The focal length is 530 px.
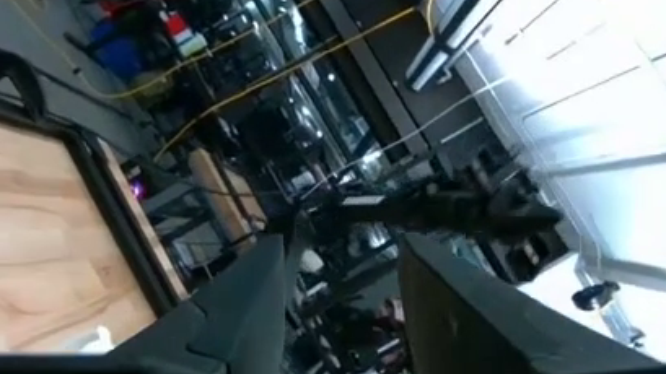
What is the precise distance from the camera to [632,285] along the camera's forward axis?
3.60 m

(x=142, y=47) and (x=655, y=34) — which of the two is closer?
(x=655, y=34)

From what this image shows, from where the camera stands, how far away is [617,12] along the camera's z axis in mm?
2687

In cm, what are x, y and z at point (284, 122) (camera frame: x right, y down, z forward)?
(-36.2, -47.2, 383.9)

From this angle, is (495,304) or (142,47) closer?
(495,304)

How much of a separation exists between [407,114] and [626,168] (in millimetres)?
1498

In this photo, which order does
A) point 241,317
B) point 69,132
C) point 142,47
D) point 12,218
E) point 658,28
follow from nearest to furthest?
point 241,317, point 12,218, point 69,132, point 658,28, point 142,47

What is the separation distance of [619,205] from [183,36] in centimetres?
326.2

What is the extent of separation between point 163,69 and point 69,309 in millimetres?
3855

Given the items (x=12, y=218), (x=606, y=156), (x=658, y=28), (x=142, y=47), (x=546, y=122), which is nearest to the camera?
(x=12, y=218)

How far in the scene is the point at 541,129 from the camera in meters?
3.85

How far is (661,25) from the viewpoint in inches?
98.63

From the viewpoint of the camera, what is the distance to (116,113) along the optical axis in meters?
4.03

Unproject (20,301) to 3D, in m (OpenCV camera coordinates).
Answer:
(-0.269, 0.099, 0.439)

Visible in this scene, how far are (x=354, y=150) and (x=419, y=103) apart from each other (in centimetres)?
63.5

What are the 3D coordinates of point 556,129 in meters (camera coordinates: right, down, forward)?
(1.527, -0.400, 3.702)

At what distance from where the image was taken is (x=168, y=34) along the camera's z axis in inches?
154.72

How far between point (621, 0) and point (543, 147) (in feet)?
4.81

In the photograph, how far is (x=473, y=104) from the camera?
4.14 meters

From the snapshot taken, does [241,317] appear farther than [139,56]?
No

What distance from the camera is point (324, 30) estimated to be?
404.9 centimetres

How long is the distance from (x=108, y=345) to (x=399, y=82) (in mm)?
3887

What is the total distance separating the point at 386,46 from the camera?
13.382 feet
